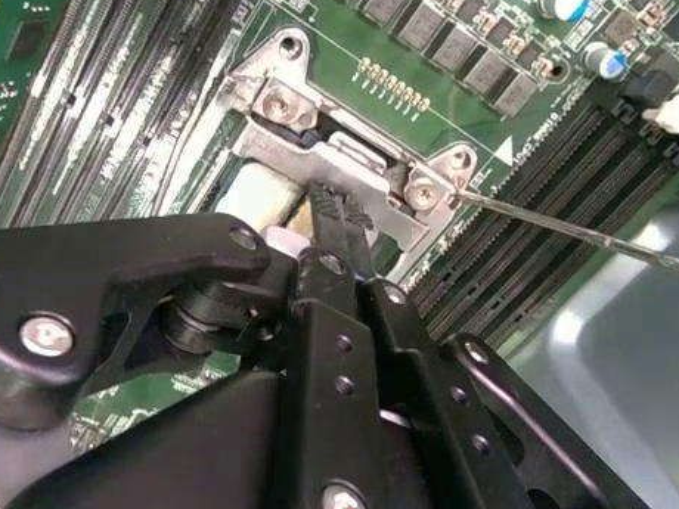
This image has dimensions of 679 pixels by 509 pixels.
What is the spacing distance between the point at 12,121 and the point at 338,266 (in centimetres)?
8.8

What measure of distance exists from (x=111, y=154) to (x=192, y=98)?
0.03 m

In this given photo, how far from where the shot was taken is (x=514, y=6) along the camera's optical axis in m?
0.15

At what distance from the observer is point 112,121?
0.14 m

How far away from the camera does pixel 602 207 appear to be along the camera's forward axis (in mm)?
176

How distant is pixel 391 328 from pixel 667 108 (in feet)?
0.30

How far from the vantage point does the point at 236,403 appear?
78mm

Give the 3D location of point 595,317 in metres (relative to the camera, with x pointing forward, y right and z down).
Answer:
(0.190, 0.080, 0.020)

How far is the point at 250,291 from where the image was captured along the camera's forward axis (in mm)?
108

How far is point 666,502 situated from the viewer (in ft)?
0.48

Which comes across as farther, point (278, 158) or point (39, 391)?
point (278, 158)

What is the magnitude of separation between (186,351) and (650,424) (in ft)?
0.41

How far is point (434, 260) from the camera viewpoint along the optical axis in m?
0.18

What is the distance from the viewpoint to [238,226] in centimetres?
11.7

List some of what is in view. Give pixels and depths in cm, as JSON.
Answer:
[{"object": "locking lever", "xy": [613, 244], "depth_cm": 12.1}]

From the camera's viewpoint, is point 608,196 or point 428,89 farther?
point 608,196

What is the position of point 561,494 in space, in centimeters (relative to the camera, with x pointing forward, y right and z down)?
(10.1, 3.7, 4.0)
